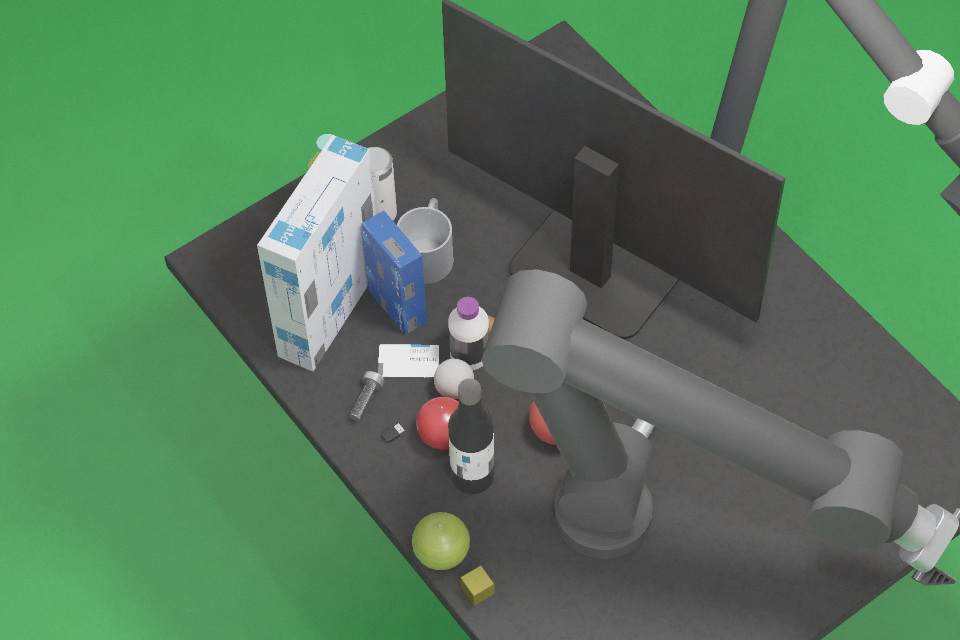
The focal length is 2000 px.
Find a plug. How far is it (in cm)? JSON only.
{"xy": [392, 433], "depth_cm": 277.7}
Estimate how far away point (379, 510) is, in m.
2.721
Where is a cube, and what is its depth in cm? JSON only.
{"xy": [477, 585], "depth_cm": 262.2}
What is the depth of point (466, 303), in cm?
275.2
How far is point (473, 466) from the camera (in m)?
2.666
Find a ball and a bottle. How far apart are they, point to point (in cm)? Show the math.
Ball: pixel (451, 377), depth ≈ 277.1 cm
Bottle: pixel (471, 441), depth ≈ 261.3 cm
Offset in the image plane ≈ 8.4 cm
Depth offset = 277.1 - 261.3 = 15.8 cm
Distance = √(offset in the image plane² + depth offset²) = √(8.4² + 15.8²) = 17.9 cm
